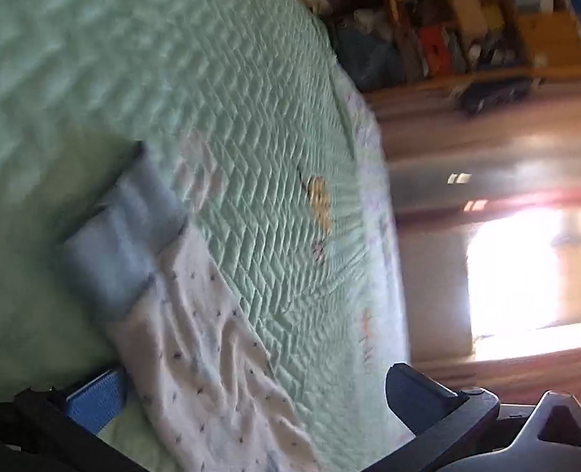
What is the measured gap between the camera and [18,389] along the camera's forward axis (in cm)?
10.0

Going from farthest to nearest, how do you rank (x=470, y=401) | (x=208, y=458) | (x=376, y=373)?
(x=376, y=373) > (x=208, y=458) > (x=470, y=401)

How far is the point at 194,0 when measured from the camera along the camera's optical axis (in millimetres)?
256

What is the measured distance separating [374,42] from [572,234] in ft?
6.820

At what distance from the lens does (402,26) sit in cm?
181.3

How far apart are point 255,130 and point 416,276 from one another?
2197 mm

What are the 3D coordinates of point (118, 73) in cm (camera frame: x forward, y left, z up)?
(17.2, 8.2, 8.2)

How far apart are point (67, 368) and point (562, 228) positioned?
10.638 feet

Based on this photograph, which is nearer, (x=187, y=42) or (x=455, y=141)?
(x=187, y=42)

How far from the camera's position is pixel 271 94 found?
376 millimetres

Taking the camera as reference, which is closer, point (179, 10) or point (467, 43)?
point (179, 10)

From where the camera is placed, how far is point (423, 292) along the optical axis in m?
2.349

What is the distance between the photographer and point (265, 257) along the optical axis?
1.013 feet

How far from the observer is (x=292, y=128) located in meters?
0.423

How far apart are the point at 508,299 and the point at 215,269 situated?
260.3 cm

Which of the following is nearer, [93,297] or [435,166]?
[93,297]

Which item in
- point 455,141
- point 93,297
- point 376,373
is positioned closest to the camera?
point 93,297

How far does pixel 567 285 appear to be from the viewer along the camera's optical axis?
255.7cm

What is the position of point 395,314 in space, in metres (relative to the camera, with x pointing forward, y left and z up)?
(1.172, -0.322, -0.233)

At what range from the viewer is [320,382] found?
401 millimetres

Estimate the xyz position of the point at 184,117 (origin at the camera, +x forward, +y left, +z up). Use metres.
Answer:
(0.227, 0.062, 0.072)

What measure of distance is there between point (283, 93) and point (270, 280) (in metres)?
0.214

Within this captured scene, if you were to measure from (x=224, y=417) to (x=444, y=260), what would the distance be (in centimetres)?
229.3
